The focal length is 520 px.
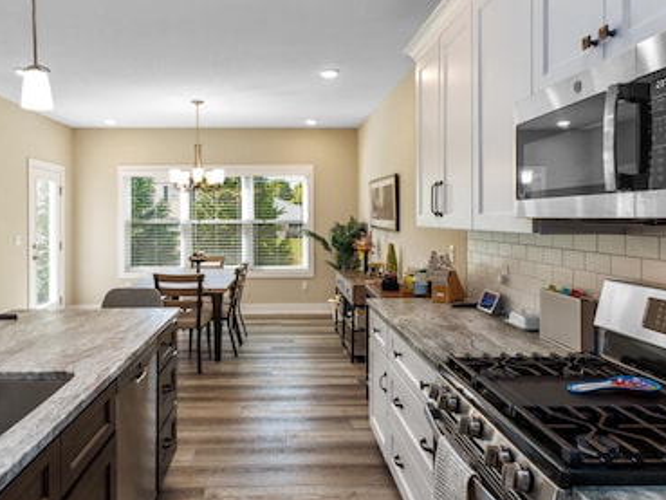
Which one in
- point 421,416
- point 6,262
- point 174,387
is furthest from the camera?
point 6,262

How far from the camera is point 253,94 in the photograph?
5.29 meters

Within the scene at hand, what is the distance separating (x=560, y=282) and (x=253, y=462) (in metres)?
1.85

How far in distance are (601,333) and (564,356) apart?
0.15 metres

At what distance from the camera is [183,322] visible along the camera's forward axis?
4.62 meters

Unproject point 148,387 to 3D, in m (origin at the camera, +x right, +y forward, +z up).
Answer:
(-0.80, 2.21, -0.59)

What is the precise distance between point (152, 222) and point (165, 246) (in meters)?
0.38

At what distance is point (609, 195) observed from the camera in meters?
1.34

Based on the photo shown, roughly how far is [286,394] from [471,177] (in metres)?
2.44

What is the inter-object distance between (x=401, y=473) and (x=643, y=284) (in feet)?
4.43

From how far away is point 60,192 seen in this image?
6.69 meters

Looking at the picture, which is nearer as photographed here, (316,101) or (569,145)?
(569,145)

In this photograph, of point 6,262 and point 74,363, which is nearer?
point 74,363

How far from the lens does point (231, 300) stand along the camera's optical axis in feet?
17.6

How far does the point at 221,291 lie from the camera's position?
4842 mm

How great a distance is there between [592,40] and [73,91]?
16.2 feet

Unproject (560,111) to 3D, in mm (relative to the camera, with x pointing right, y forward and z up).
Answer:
(638, 1546, 399)

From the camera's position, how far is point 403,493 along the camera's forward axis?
2470 millimetres

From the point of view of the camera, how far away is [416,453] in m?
2.20

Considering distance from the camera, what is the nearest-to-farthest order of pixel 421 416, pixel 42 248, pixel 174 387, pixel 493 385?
pixel 493 385
pixel 421 416
pixel 174 387
pixel 42 248

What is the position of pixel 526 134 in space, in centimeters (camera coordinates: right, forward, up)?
(62, 177, 38)

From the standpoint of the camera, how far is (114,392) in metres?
1.72
